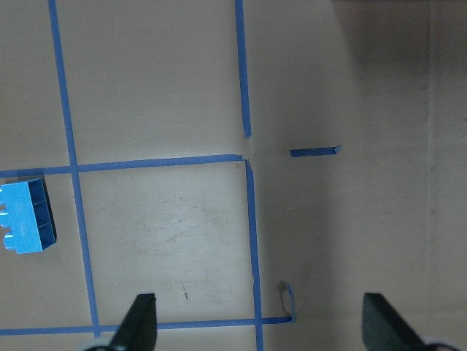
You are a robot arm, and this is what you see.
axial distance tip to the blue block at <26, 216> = 28 cm
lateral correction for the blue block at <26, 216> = Left
